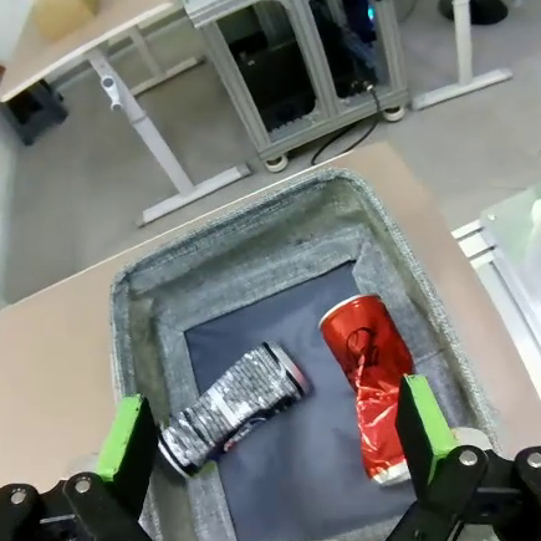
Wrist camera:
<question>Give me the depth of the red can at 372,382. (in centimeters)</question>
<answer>26.7 centimeters.</answer>
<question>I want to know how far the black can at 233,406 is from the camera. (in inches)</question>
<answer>12.6 inches.</answer>
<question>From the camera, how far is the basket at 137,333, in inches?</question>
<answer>14.6 inches.</answer>
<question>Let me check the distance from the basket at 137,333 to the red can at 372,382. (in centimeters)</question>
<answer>19.6 centimeters.</answer>
